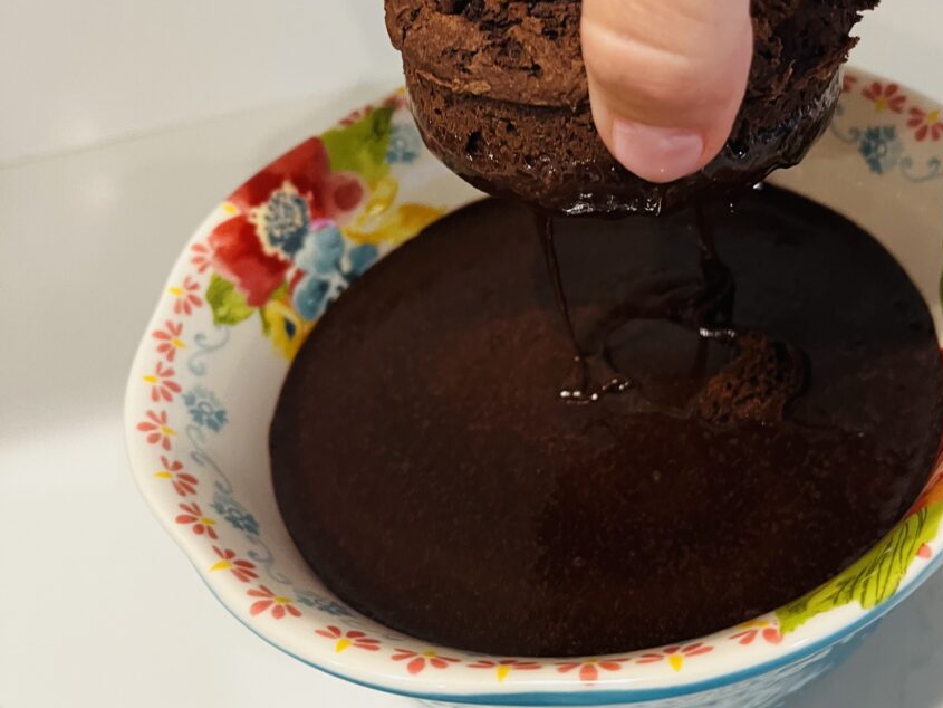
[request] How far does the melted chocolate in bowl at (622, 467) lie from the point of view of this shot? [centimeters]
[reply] 26.6 cm.
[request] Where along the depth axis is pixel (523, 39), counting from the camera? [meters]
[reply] 0.222 m.
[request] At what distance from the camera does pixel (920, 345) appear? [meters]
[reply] 0.275 m.
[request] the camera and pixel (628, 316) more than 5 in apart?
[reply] Yes.
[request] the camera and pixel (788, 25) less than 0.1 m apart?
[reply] No.
